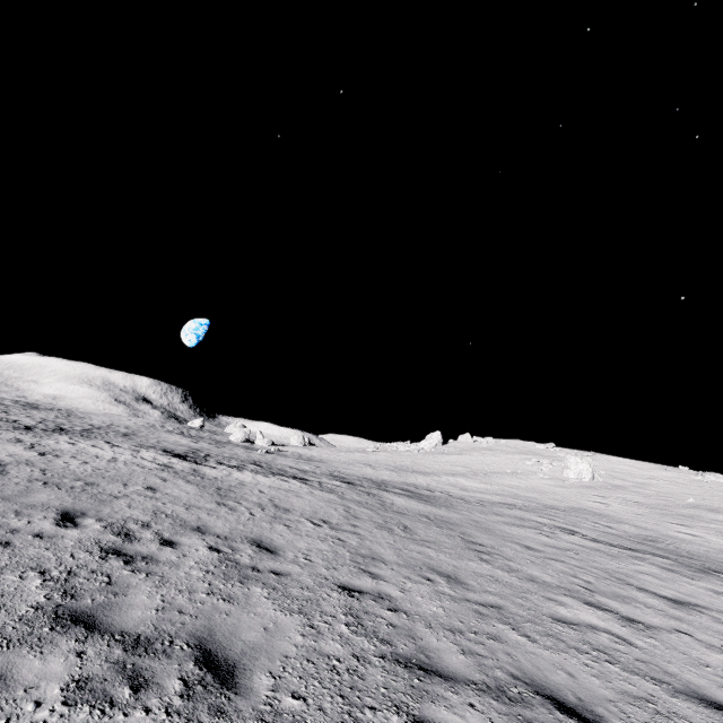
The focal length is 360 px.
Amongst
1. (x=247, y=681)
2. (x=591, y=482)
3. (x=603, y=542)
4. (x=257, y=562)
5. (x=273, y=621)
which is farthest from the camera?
(x=591, y=482)

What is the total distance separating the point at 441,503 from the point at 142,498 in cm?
1466

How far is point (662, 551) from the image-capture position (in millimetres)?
15180

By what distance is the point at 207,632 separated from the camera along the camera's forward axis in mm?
4383

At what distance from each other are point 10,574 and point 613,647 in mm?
9250

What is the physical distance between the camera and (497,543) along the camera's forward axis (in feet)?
40.1

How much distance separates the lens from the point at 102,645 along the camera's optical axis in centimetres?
379

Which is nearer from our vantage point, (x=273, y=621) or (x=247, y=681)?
(x=247, y=681)

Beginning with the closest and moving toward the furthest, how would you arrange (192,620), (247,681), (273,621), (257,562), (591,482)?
1. (247,681)
2. (192,620)
3. (273,621)
4. (257,562)
5. (591,482)

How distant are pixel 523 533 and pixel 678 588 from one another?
502 cm

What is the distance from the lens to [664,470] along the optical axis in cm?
4172

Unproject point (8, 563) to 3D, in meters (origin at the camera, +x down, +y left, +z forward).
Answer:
(2.84, 4.97, 5.09)

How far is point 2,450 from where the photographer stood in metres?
13.0

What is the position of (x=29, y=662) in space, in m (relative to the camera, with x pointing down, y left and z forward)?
(2.80, 3.08, 3.36)

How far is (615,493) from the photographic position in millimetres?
31719

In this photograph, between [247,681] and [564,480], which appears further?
[564,480]

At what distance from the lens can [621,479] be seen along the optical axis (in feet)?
121

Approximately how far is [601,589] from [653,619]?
150cm

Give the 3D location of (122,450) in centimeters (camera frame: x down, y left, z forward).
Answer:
(467, 1259, 1905)

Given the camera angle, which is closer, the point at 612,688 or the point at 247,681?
the point at 247,681

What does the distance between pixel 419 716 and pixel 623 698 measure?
3.05 m

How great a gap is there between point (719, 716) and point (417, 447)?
170 ft

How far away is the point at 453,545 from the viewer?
36.3 ft
